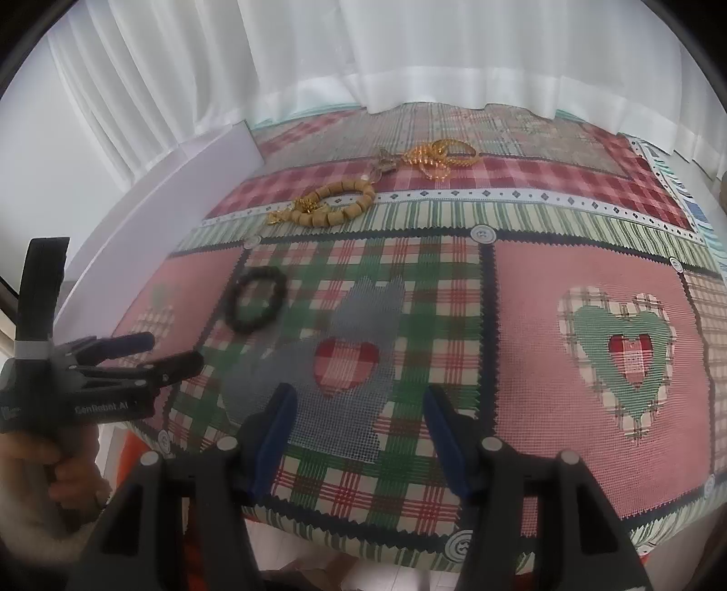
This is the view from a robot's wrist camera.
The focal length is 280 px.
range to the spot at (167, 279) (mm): 324
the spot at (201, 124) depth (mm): 578
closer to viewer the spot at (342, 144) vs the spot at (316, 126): spot at (342, 144)
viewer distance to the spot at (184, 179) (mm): 331
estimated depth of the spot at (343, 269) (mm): 242
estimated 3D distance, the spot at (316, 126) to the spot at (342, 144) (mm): 172
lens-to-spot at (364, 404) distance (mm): 173
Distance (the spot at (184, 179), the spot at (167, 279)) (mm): 158
